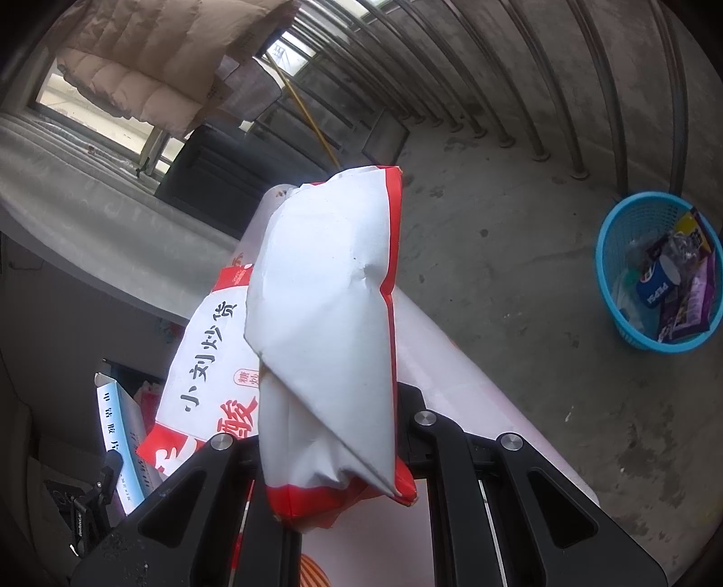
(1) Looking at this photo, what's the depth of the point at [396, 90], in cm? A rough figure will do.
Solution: 104 cm
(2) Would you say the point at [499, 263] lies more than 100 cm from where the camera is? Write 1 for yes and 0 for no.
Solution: 0
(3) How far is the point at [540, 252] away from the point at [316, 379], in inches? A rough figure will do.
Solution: 27 in
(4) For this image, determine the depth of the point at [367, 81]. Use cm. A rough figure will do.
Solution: 111 cm
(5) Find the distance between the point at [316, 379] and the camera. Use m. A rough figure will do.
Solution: 0.07 m
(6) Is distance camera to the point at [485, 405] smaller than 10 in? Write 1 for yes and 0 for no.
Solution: 1
